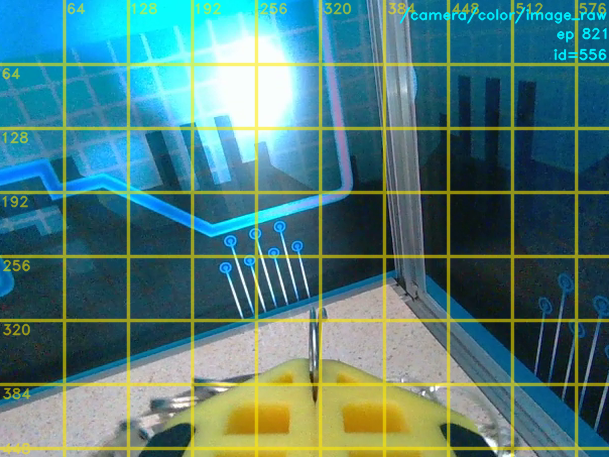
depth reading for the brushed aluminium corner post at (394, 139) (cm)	54
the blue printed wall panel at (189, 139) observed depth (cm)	50
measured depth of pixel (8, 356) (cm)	55
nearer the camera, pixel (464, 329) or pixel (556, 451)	pixel (556, 451)
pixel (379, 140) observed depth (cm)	56
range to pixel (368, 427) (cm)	7
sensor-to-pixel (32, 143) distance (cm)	46
